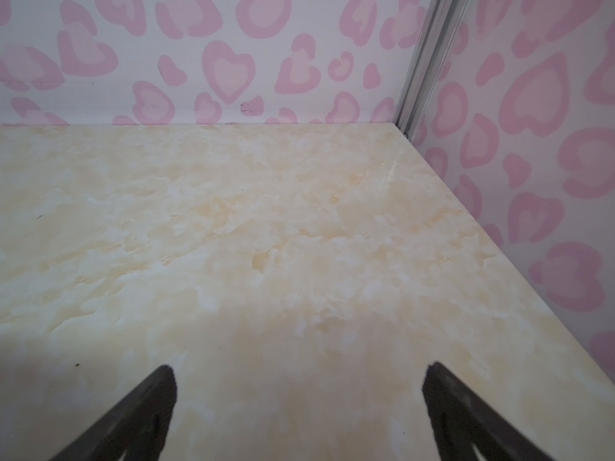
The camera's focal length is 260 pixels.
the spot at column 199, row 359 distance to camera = 0.171 m
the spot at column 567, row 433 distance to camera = 0.169 m
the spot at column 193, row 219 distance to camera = 0.253 m
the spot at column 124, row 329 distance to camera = 0.177 m
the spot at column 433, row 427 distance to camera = 0.089 m
